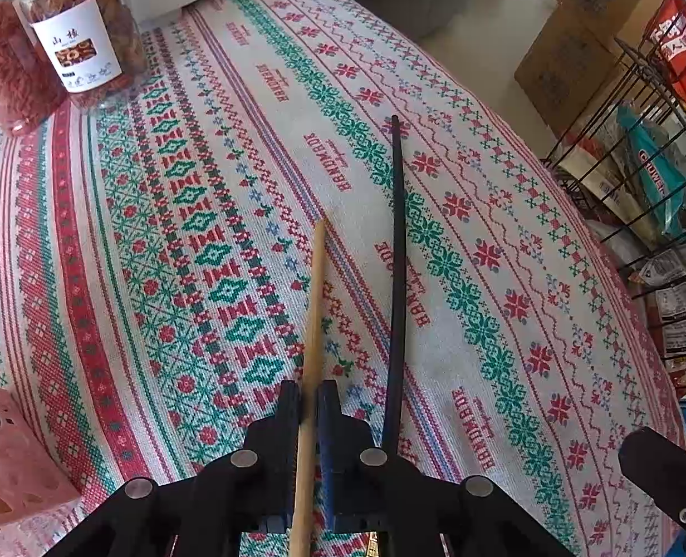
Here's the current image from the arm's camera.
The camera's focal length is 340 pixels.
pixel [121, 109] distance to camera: 16.3 centimeters.
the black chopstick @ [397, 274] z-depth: 14.9 centimeters.
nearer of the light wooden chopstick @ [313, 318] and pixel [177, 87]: The light wooden chopstick @ [313, 318].
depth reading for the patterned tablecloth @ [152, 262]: 13.4 centimeters.
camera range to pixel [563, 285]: 16.1 centimeters.
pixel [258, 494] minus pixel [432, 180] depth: -10.9 centimeters.
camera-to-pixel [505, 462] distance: 12.5 centimeters.
